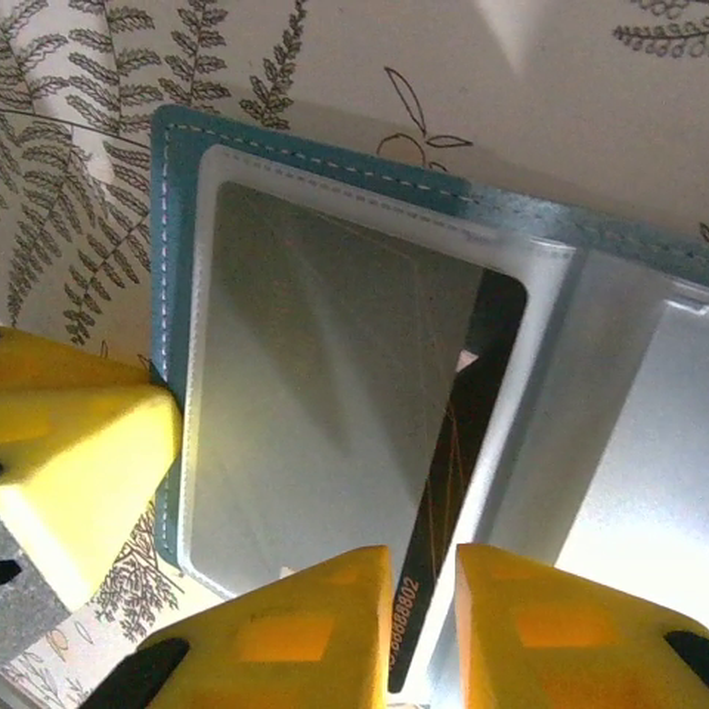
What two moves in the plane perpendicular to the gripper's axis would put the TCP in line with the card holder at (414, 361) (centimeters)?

0.1cm to the left; 3.3cm up

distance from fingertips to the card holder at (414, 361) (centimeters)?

3.5cm

